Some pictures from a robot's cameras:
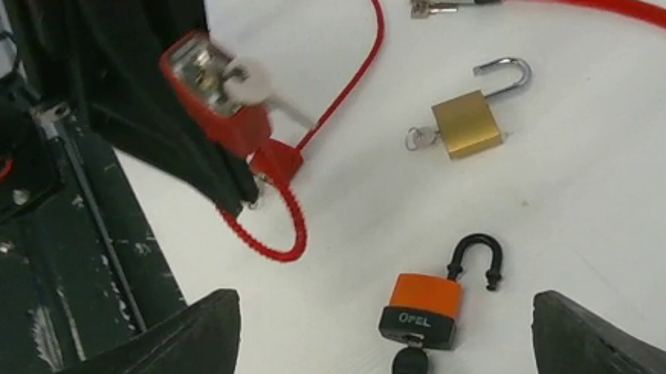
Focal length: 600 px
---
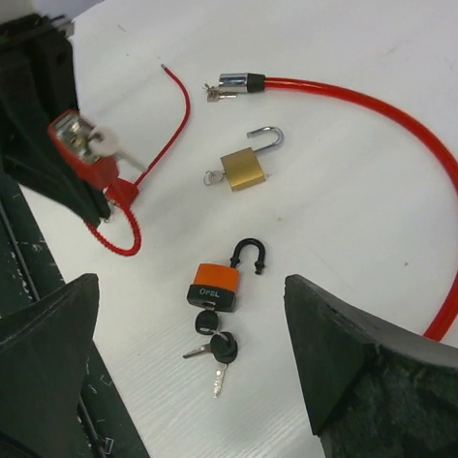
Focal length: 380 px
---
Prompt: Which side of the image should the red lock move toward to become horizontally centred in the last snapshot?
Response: right

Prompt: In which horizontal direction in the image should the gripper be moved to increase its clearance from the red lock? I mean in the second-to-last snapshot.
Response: right

